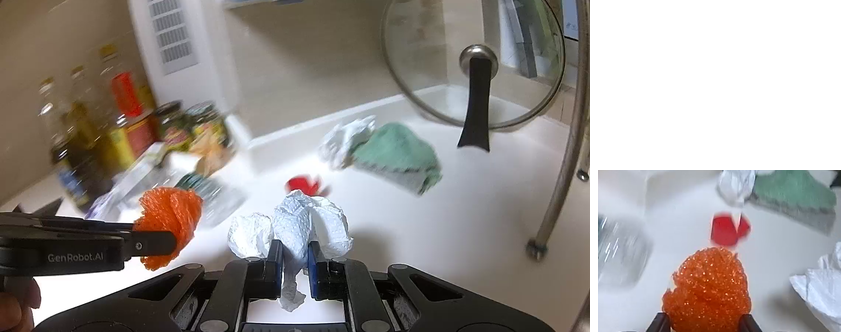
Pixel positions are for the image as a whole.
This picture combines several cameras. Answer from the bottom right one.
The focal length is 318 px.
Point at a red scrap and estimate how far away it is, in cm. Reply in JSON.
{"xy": [729, 228], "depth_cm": 35.3}
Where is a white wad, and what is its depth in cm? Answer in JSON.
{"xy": [740, 174], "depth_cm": 39.7}
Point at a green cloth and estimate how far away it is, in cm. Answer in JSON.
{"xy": [795, 189], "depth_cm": 41.1}
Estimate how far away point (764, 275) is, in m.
0.328
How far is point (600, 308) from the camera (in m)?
0.264
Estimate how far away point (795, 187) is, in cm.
41.1
